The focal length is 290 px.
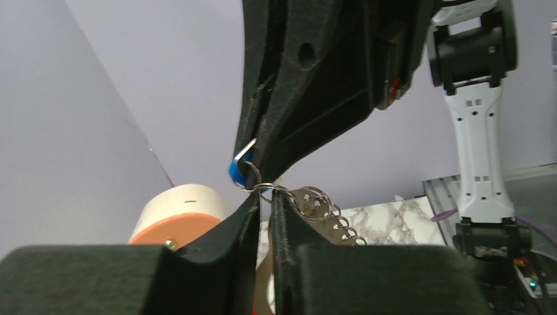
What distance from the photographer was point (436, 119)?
66.7cm

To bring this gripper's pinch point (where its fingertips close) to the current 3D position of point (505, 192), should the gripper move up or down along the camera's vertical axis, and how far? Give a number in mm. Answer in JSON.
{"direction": "down", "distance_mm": 25}

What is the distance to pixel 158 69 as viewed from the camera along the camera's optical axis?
2.475ft

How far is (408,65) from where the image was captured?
12.6 centimetres

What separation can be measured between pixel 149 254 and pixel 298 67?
0.089m

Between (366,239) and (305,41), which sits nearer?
(305,41)

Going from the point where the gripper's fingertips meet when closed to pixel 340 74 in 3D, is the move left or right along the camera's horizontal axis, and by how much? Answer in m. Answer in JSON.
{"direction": "right", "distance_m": 0.035}

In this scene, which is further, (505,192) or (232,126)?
(232,126)

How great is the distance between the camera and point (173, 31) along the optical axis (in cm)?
69.7

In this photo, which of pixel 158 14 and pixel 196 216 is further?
pixel 158 14

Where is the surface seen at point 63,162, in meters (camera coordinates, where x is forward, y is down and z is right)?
(0.640, 0.003, -0.496)

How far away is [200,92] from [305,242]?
2.450 feet

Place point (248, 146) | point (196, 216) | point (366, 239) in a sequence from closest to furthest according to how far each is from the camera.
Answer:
point (248, 146) → point (196, 216) → point (366, 239)

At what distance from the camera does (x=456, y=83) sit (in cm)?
36.9

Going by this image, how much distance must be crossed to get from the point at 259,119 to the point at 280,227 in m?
0.059

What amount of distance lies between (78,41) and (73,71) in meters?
0.091

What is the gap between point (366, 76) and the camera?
12.5 centimetres

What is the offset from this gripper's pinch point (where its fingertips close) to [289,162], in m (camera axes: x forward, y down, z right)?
(0.003, -0.018, 0.012)

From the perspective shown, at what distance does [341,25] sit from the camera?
100 mm

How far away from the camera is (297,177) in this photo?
82.5 cm

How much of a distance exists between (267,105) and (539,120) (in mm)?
749

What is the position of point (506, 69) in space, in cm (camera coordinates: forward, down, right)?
(34.1, -11.2, 27.3)

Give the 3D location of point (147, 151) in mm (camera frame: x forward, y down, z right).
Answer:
(876, -29, -414)

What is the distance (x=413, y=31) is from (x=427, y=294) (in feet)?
0.361

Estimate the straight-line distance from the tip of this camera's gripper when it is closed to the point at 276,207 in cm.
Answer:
3.3

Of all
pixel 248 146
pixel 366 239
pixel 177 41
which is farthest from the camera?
pixel 177 41

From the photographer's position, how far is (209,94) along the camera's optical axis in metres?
0.758
